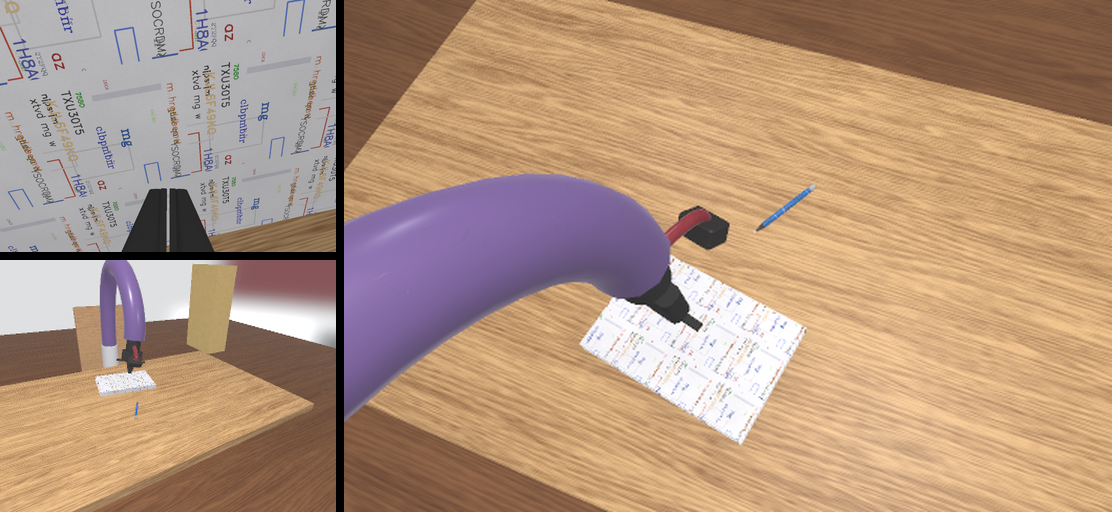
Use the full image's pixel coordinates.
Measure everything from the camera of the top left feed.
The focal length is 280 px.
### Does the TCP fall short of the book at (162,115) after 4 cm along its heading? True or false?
false

